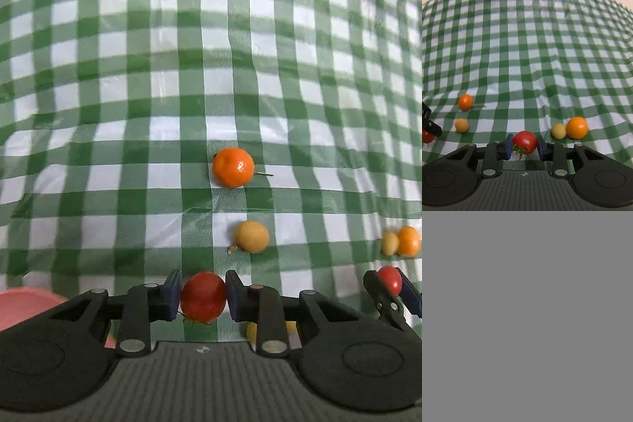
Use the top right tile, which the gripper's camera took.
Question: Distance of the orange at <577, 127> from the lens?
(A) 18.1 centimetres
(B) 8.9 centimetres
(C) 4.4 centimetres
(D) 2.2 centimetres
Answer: A

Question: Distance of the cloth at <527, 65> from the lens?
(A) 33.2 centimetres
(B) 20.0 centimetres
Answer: A

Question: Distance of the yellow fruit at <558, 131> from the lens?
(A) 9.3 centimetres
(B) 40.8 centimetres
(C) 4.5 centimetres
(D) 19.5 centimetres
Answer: D

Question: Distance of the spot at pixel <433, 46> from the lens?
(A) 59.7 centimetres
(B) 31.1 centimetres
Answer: B

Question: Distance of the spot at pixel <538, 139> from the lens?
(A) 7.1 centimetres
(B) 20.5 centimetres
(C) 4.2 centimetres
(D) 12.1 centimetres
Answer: D

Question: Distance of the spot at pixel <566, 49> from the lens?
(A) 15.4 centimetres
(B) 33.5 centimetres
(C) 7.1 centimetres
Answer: B

